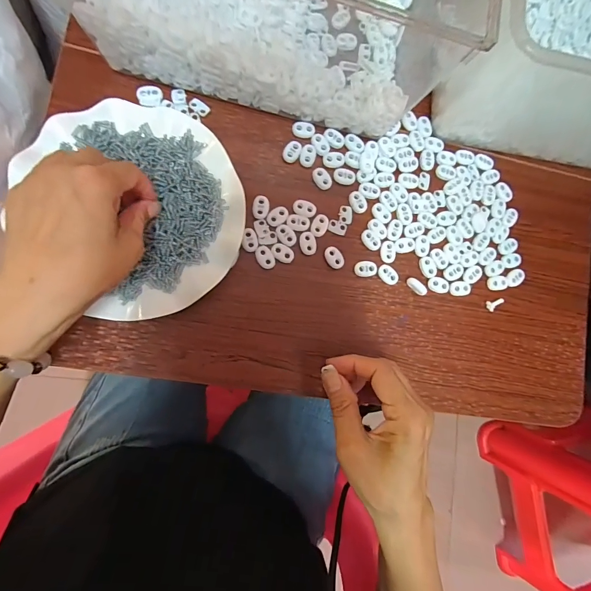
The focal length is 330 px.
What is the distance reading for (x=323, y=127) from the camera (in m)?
0.34

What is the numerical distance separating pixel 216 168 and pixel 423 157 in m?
0.22

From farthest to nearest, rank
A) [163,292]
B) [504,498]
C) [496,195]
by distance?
[504,498] > [496,195] > [163,292]

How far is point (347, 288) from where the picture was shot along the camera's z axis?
33.3 centimetres

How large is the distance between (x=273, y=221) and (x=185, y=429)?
0.29 meters

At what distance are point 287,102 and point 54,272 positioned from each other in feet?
0.80

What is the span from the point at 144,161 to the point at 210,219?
75 millimetres

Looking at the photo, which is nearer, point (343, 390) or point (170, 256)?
point (343, 390)

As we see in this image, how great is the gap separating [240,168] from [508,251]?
11.65 inches

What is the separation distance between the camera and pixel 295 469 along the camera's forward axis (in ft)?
1.34

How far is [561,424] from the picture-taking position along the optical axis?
35.9cm

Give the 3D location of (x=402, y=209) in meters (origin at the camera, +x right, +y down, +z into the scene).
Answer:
(0.111, -0.089, 0.347)

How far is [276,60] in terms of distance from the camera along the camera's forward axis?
0.953 feet

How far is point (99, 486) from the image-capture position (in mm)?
321

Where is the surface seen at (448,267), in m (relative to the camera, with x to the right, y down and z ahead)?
(0.160, -0.030, 0.351)

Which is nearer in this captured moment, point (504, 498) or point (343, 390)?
point (343, 390)

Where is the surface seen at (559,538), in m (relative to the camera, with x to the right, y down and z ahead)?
(0.740, 0.680, 0.939)

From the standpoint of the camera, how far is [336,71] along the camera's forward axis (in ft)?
1.11

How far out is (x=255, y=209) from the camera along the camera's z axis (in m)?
0.32

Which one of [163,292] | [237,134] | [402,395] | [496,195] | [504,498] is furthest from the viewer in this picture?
[504,498]

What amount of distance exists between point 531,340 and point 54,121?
1.671 ft

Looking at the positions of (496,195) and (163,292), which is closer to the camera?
(163,292)

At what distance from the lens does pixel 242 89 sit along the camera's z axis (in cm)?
30.7
